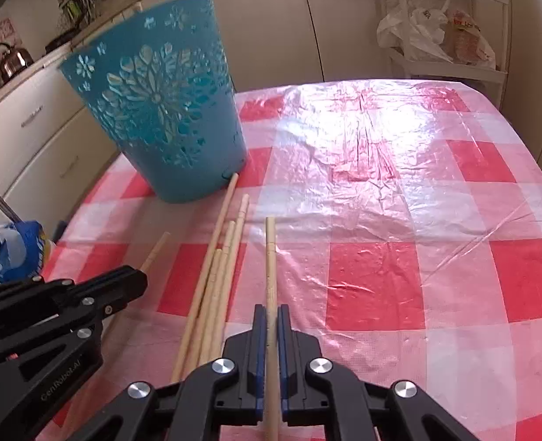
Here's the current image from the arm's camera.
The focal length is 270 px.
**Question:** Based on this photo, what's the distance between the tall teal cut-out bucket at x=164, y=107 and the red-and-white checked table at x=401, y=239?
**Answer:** ~17.2 centimeters

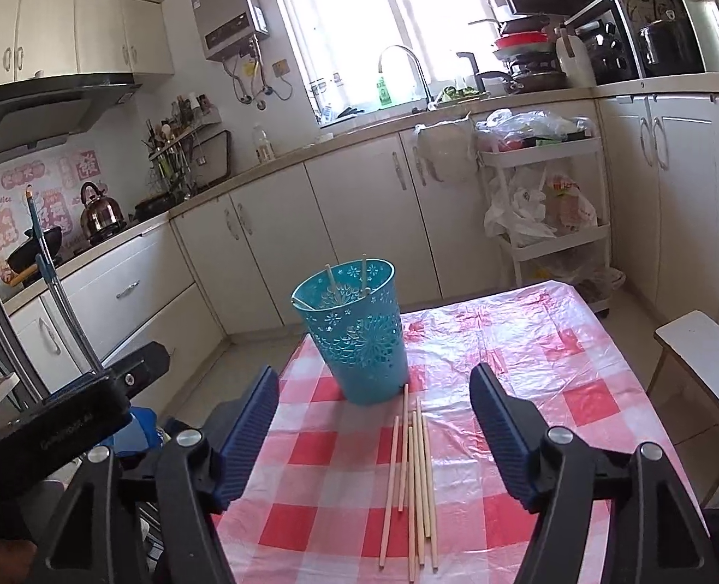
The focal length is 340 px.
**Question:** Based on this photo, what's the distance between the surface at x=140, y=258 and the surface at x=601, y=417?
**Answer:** ~153.6 centimeters

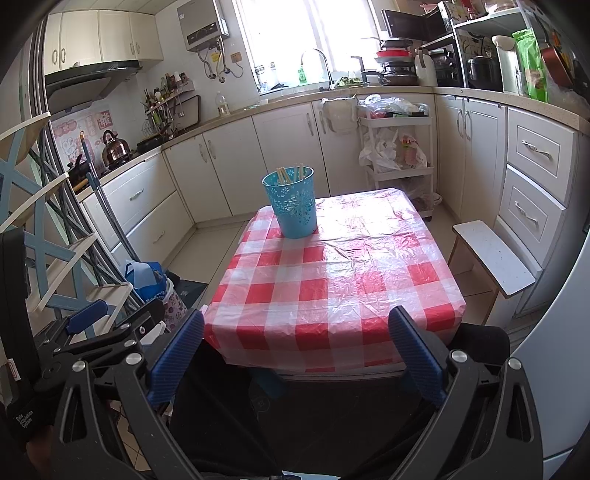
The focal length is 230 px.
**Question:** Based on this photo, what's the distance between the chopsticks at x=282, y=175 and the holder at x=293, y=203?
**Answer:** ~11.8 centimeters

